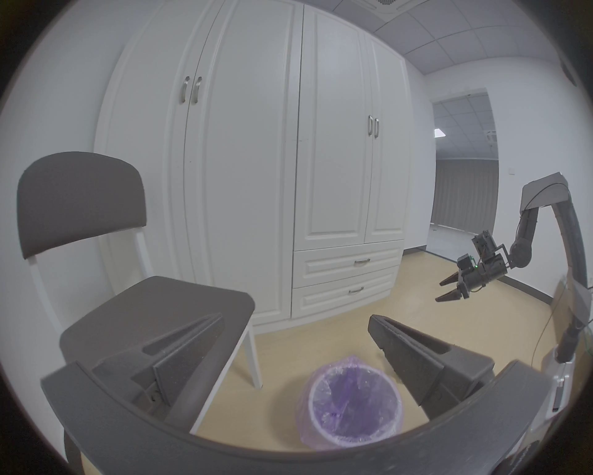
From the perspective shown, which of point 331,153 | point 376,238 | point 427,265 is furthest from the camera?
point 427,265

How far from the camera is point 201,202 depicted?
0.492 meters

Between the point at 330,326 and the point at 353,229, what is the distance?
0.539 meters

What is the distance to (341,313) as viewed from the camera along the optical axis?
906mm

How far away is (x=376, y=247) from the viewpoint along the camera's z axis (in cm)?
85.2

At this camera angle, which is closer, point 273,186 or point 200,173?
point 200,173

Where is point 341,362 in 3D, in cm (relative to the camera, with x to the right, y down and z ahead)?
(12.9, 35.2, 37.1)

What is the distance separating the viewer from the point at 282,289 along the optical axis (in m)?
0.696

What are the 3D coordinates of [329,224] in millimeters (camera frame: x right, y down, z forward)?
(148, -59, 700)

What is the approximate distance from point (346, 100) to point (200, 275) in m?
0.973

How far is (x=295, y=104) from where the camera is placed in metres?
0.508

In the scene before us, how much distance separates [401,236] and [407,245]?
4.198ft

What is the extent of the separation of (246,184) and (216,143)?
17.6 cm

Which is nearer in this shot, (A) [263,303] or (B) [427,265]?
(A) [263,303]

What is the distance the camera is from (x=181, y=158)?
426 millimetres

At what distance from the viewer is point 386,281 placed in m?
0.983

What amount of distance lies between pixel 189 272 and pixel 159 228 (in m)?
0.198

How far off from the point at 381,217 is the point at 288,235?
21.29 inches

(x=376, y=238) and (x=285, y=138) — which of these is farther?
(x=376, y=238)

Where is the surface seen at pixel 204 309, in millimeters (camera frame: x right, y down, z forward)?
(-194, 150, 294)

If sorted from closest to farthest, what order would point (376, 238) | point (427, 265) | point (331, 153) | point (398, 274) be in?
point (331, 153) → point (376, 238) → point (398, 274) → point (427, 265)

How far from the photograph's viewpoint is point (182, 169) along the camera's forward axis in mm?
438

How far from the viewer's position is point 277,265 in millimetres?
657
